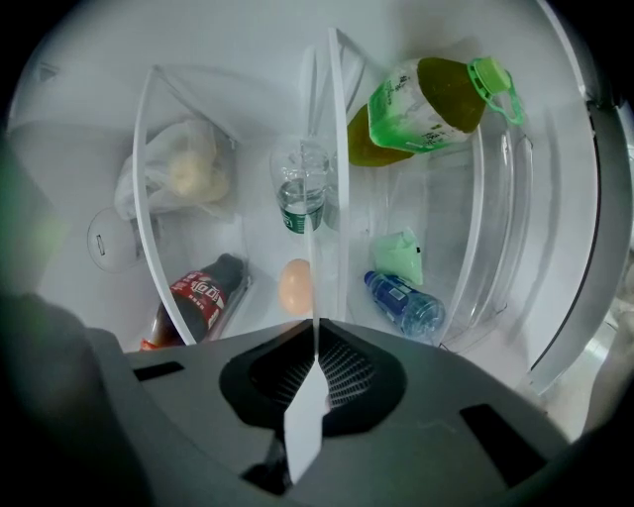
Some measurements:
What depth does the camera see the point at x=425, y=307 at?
0.175 m

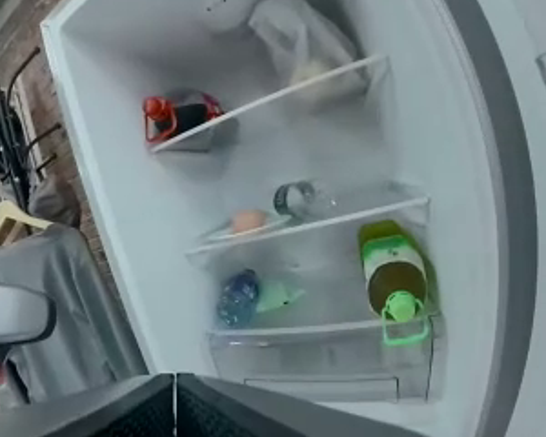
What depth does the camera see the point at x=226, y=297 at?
0.503 m

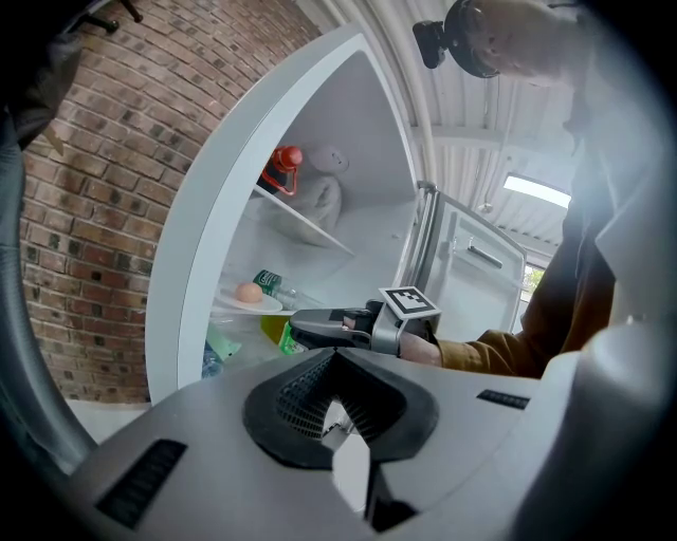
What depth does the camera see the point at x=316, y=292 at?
0.560 m

